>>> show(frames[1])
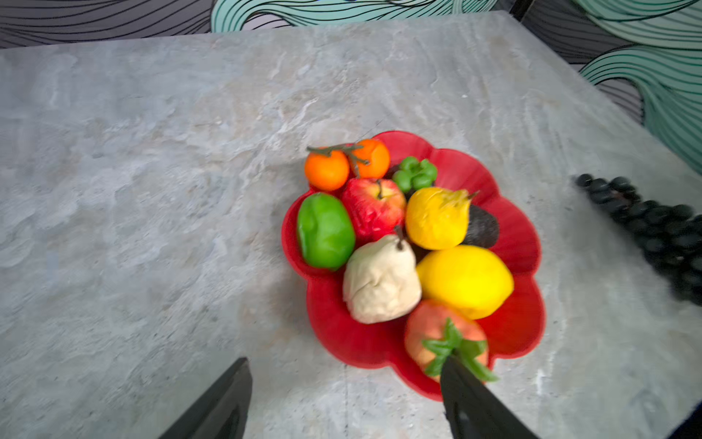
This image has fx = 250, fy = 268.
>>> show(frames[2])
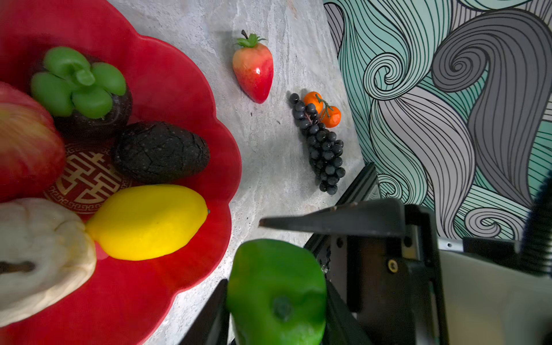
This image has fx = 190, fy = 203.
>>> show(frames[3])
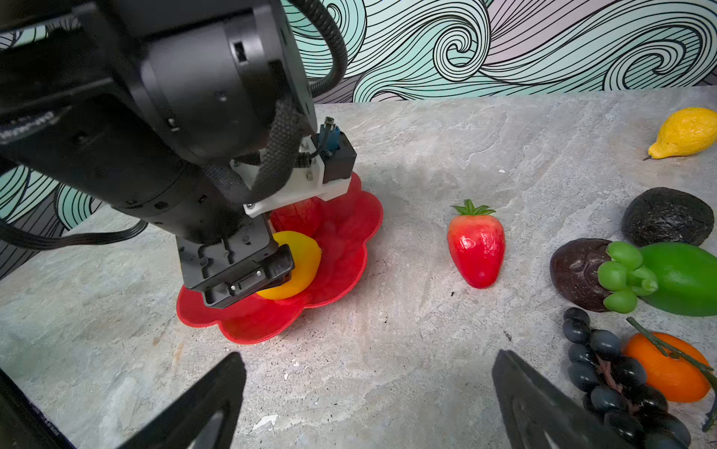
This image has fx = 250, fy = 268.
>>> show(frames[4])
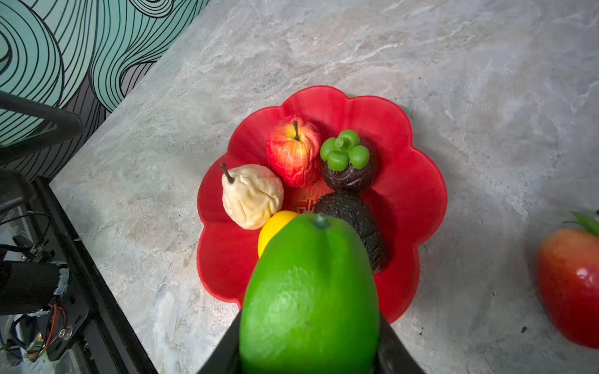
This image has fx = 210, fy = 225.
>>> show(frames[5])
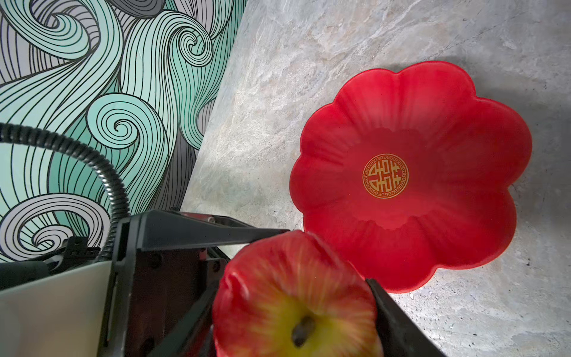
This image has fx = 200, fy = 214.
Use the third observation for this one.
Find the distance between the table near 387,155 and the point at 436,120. Roughly 139 mm.
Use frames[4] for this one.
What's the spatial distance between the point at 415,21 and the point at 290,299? Roughly 413 mm.
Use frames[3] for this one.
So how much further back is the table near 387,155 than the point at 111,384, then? Roughly 192 mm.
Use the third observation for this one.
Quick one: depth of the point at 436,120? Roughly 520 mm.
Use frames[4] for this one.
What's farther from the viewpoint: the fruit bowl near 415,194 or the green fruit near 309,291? The fruit bowl.
